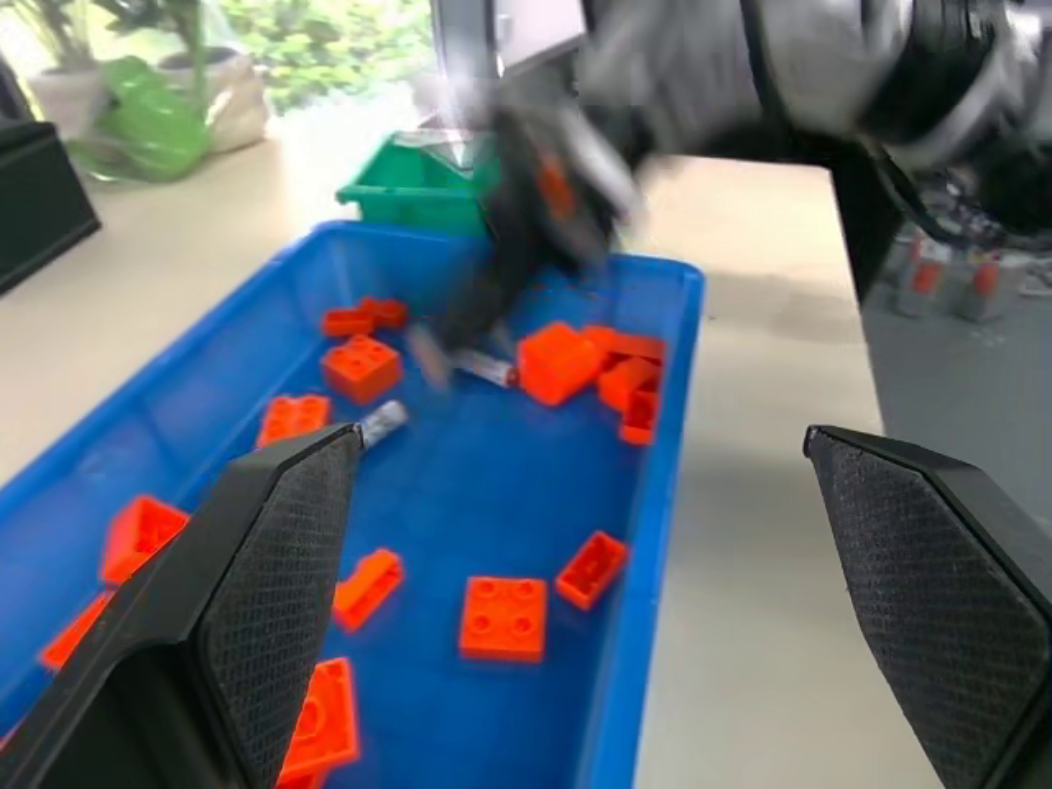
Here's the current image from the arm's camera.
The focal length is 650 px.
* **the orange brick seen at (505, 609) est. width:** 29 millimeters
